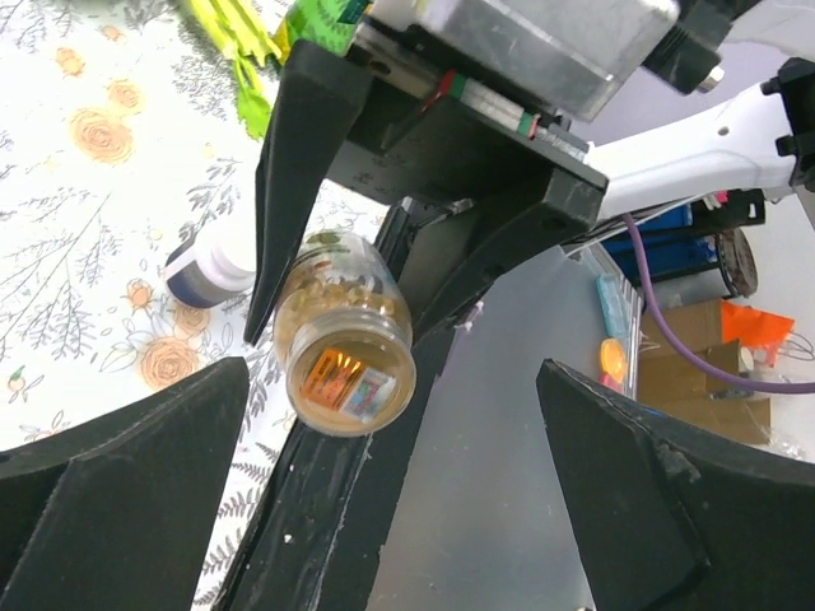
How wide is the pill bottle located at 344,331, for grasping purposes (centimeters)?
4.8
